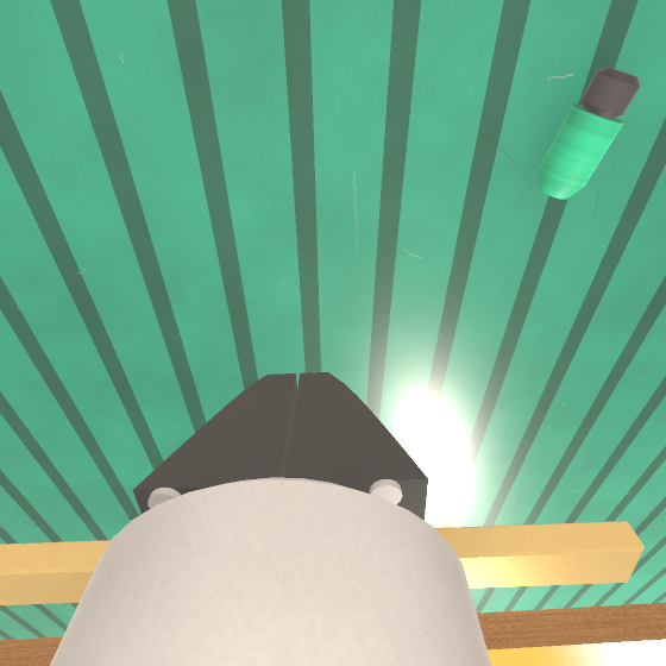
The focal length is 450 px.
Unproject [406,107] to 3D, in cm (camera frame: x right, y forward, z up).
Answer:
(2.8, 17.2, 8.6)

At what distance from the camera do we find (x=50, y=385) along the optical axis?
26.1cm

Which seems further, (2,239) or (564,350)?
(564,350)

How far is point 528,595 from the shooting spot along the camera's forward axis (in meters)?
0.522

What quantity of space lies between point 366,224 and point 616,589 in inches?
22.35

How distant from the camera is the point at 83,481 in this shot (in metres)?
0.326

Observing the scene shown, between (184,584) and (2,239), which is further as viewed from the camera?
(2,239)

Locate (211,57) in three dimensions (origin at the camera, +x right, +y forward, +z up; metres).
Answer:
(-0.043, 0.159, 0.097)

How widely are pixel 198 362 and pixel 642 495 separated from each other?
1.248 ft

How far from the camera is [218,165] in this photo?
0.183 m

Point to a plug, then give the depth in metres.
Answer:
(586, 133), 0.165 metres

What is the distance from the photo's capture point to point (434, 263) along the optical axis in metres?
0.219

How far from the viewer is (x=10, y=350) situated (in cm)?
24.2

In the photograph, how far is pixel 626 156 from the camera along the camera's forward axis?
189 millimetres

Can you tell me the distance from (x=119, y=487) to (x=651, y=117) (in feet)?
1.249

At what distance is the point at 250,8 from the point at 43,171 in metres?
0.104

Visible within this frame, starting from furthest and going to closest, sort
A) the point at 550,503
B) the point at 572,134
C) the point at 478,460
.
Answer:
the point at 550,503
the point at 478,460
the point at 572,134

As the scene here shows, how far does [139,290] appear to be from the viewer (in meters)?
0.221
